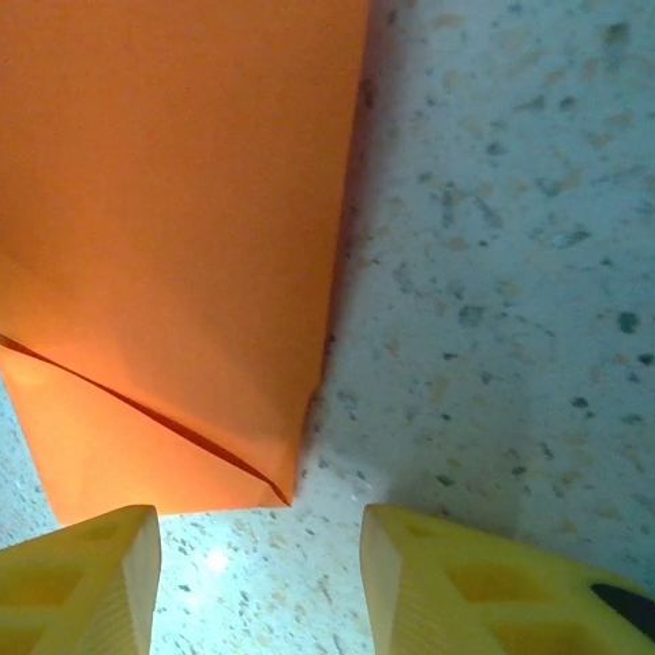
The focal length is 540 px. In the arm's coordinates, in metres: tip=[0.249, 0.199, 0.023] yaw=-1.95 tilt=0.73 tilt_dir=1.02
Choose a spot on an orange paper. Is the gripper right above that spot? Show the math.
Orange paper: pixel (133, 160)
Where the gripper would land: (313, 489)
Error right in the picture ≈ -0.038 m
Error up in the picture ≈ 0.061 m
Picture right, in the arm's axes = (cos(yaw), sin(yaw)) = (cos(-1.95), sin(-1.95)) = (-0.370, -0.929)
Picture up, in the arm's axes = (-sin(yaw), cos(yaw)) = (0.929, -0.370)
Move = error right × picture right + error up × picture up = -0.038 × (-0.370, -0.929) + 0.061 × (0.929, -0.370) = (0.071, 0.013) m
New position = tip + move = (0.249, 0.199) + (0.071, 0.013) = (0.320, 0.212) m
Distance to move = √(0.071² + 0.013²) = 0.072 m
Lined up (within 0.02 m)? 0.072 ≥ 0.02, so no
